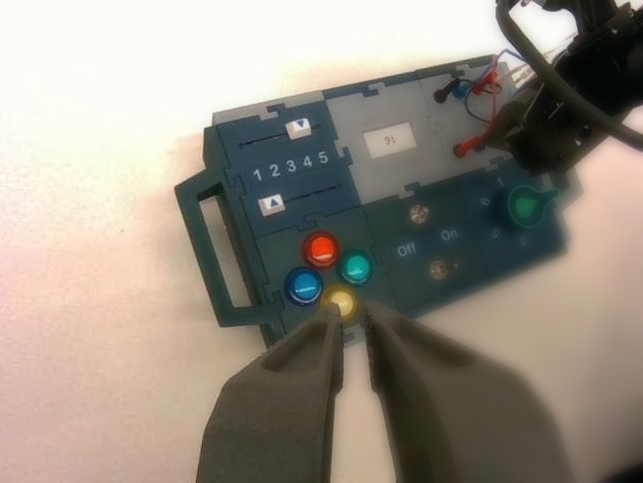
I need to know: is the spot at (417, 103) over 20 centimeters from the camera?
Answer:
yes
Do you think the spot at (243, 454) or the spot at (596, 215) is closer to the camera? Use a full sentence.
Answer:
In the comparison between the spot at (243, 454) and the spot at (596, 215), the closer to the camera is the spot at (243, 454).
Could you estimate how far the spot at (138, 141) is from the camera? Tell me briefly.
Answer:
The spot at (138, 141) is at a depth of 42.8 centimeters.
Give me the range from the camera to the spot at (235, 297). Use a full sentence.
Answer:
The camera's distance to the spot at (235, 297) comes out to 42.5 centimeters.
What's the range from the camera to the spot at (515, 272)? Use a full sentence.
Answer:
Measured from the camera, the spot at (515, 272) is 41.7 centimeters away.
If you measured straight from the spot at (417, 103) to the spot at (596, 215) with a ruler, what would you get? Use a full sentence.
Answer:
Between the spot at (417, 103) and the spot at (596, 215), the distance is 32.8 centimeters.
